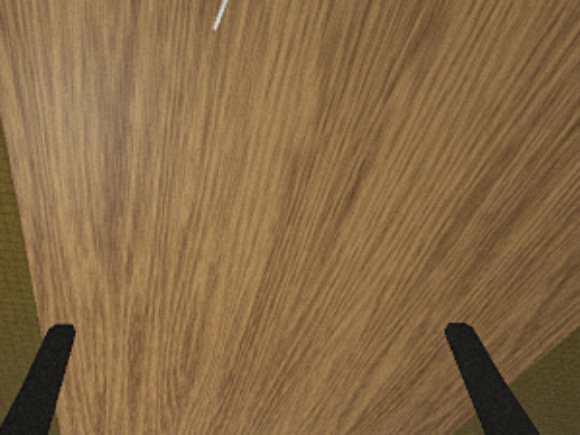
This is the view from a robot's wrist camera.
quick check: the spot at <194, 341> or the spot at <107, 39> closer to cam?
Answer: the spot at <107, 39>
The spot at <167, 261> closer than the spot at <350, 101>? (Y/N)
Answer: N
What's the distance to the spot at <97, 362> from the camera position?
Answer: 51.5 cm
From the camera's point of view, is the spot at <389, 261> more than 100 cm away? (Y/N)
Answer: N
